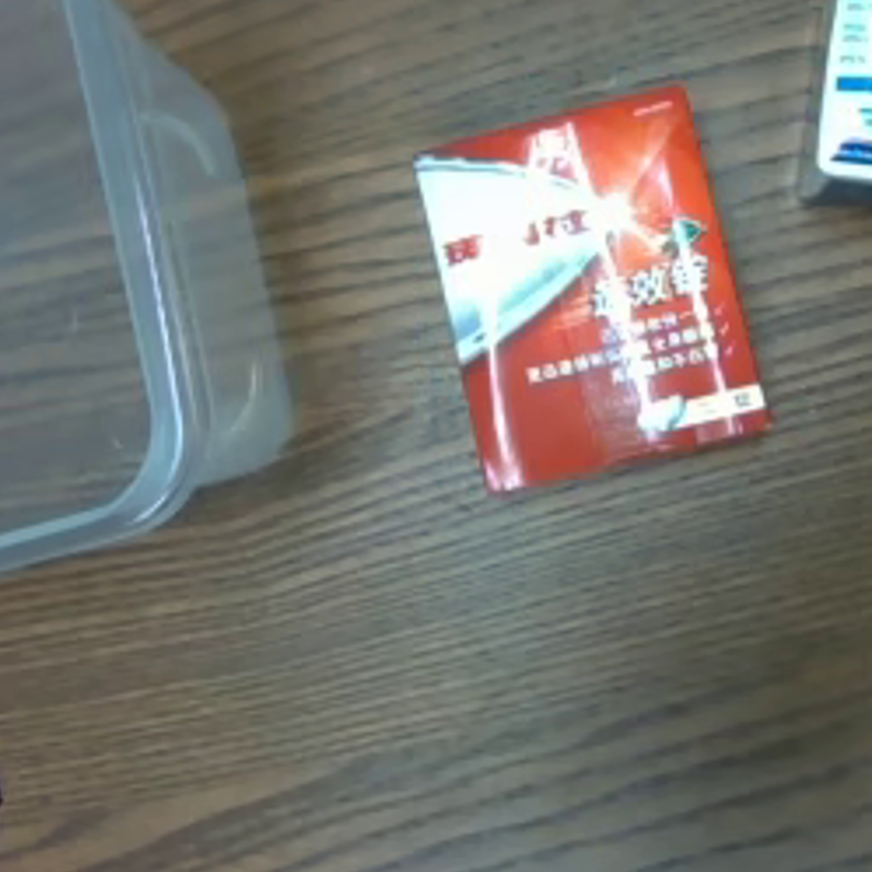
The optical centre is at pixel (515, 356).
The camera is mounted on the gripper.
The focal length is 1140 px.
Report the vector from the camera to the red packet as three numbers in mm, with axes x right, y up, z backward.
(18, 17, -276)
